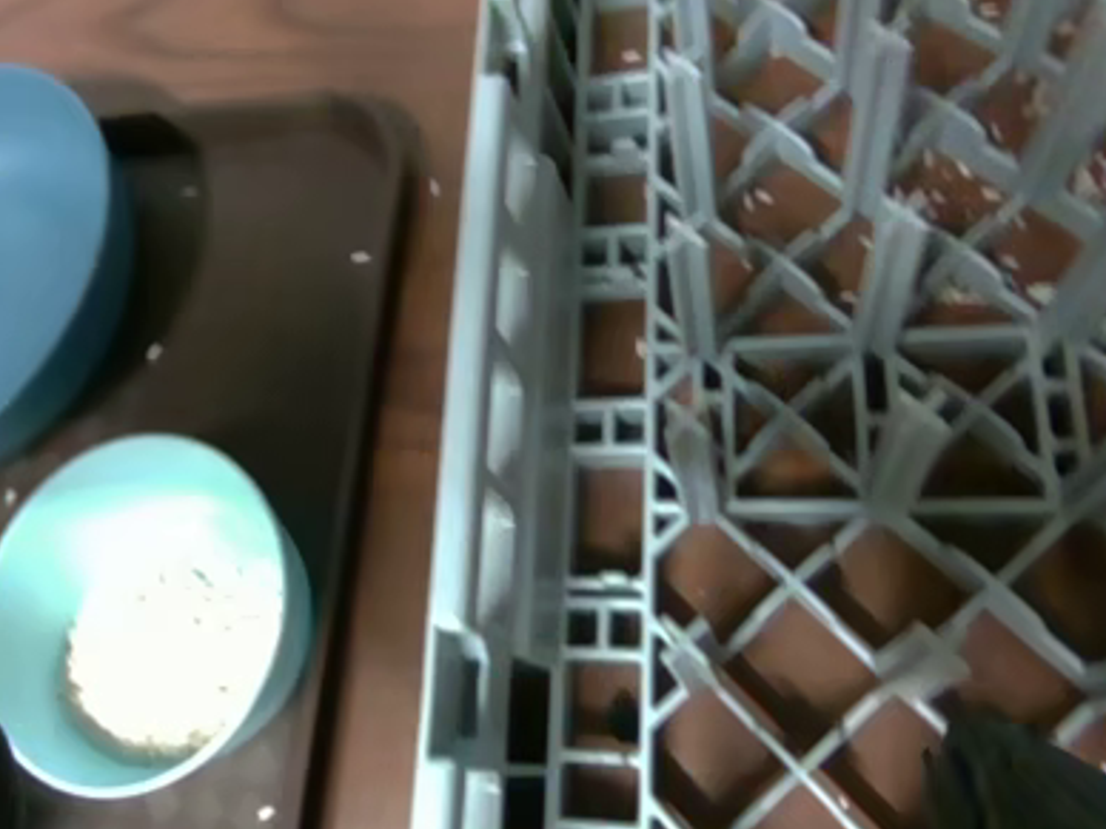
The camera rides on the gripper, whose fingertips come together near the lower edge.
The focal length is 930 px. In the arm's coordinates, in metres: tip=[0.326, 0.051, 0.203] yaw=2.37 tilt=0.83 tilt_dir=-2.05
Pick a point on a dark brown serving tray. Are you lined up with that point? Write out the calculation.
Dark brown serving tray: at (272, 180)
Going straight down, the gripper lands at: (664, 800)
Error right in the image: about -0.151 m
Error up in the image: about 0.255 m
Image right, in the arm's axes = (cos(yaw), sin(yaw)) = (cos(2.37), sin(2.37)) = (-0.717, 0.697)
Image up, in the arm's axes = (-sin(yaw), cos(yaw)) = (-0.697, -0.717)
Move = error right * image right + error up * image up = -0.151 * (-0.717, 0.697) + 0.255 * (-0.697, -0.717) = (-0.069, -0.288) m
Goal = tip + move = (0.326, 0.051) + (-0.069, -0.288) = (0.257, -0.237) m
Distance to move = sqrt((-0.069)^2 + (-0.288)^2) = 0.296 m
Lined up (within 0.02 m)? 0.296 >= 0.02, so no
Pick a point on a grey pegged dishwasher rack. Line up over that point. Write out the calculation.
Grey pegged dishwasher rack: at (973, 394)
Going straight down, the gripper lands at: (664, 800)
Error right in the image: about 0.103 m
Error up in the image: about 0.118 m
Image right, in the arm's axes = (cos(yaw), sin(yaw)) = (cos(2.37), sin(2.37)) = (-0.717, 0.697)
Image up, in the arm's axes = (-sin(yaw), cos(yaw)) = (-0.697, -0.717)
Move = error right * image right + error up * image up = 0.103 * (-0.717, 0.697) + 0.118 * (-0.697, -0.717) = (-0.156, -0.013) m
Goal = tip + move = (0.326, 0.051) + (-0.156, -0.013) = (0.170, 0.038) m
Distance to move = sqrt((-0.156)^2 + (-0.013)^2) = 0.157 m
Already lined up (within 0.02 m)? 0.157 >= 0.02, so no
